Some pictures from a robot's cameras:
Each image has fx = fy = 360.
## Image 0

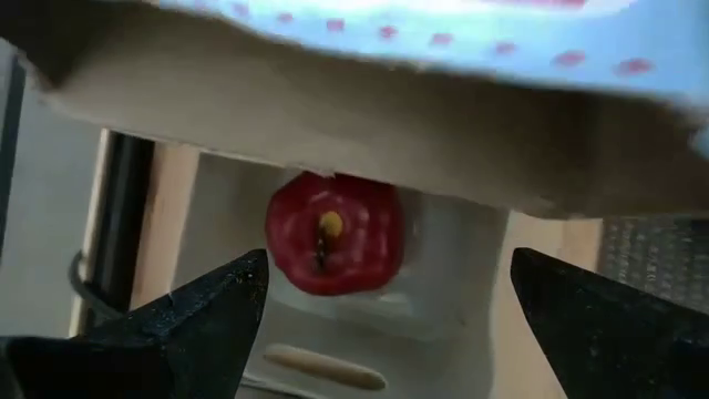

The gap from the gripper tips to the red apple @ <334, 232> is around 45 millimetres.
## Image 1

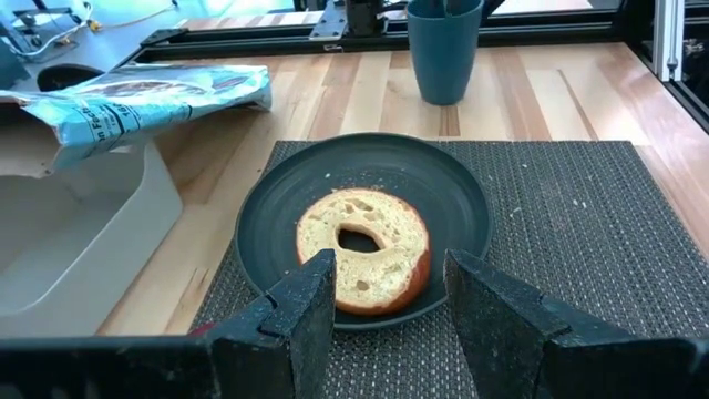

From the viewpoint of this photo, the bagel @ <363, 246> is 279 millimetres away.
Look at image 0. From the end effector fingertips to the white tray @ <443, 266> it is 117 millimetres.
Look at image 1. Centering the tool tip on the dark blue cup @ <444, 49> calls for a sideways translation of 78 millimetres right.
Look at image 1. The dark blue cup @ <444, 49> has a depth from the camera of 369 millimetres.
